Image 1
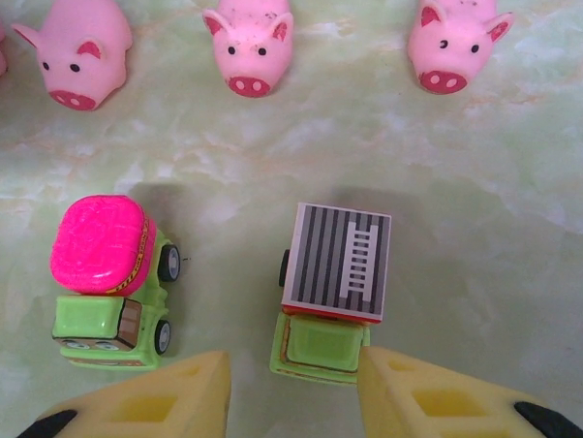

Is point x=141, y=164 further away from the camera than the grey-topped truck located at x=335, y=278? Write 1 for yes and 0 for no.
1
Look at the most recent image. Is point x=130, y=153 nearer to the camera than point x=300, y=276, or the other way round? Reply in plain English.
Looks like point x=300, y=276.
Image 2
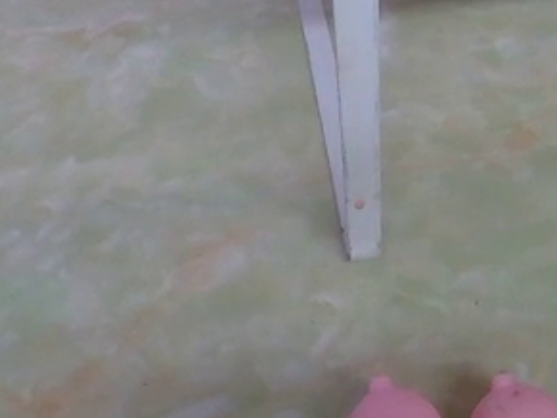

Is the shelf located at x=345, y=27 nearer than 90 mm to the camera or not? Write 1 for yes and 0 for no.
0
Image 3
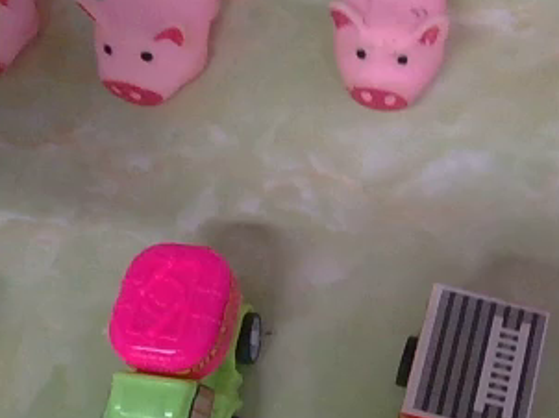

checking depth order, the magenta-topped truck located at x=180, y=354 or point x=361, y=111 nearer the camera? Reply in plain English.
Closer: the magenta-topped truck located at x=180, y=354
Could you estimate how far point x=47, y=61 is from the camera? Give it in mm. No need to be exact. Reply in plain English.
Estimated at 234 mm.
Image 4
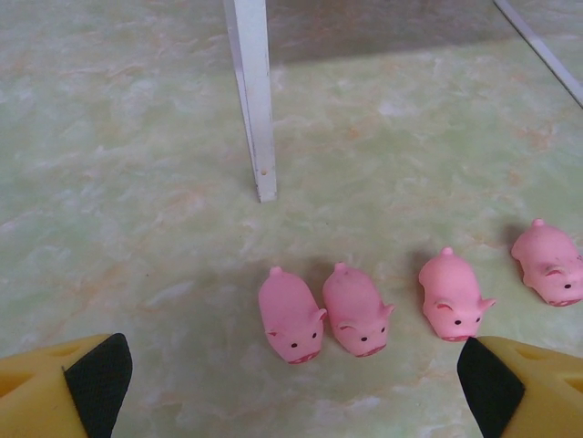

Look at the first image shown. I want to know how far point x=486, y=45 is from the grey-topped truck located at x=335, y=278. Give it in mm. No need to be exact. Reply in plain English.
Somewhere around 107 mm.
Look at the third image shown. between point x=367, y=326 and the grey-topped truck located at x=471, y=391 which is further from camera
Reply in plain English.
I'd go with point x=367, y=326.
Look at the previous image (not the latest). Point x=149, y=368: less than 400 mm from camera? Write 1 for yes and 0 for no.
1
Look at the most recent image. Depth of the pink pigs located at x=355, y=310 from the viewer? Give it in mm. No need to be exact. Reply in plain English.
About 184 mm from the camera.
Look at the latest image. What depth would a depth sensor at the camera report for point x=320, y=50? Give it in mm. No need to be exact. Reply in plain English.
331 mm from the camera.
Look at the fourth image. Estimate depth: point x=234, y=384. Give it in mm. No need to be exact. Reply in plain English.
Estimated at 188 mm.
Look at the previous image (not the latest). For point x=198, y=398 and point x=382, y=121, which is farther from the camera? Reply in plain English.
Probably point x=382, y=121.
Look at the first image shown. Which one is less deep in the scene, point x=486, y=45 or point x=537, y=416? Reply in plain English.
Point x=537, y=416 is the nearer one.
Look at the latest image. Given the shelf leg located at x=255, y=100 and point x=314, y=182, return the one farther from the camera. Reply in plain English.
Probably point x=314, y=182.
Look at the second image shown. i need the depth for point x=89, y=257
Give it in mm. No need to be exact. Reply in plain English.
It's roughly 291 mm from the lens.
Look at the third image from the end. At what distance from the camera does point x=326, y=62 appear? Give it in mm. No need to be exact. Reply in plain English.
345 mm from the camera.
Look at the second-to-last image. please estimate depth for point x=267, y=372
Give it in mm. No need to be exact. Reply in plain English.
The camera is 191 mm from point x=267, y=372.
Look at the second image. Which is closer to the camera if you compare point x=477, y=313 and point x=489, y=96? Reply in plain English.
Should be point x=477, y=313.
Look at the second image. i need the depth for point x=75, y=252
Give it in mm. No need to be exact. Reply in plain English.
Around 293 mm.
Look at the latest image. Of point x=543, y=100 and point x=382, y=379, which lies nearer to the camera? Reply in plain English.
Point x=382, y=379.
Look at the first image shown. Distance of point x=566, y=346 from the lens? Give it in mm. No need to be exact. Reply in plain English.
Roughly 125 mm from the viewpoint.
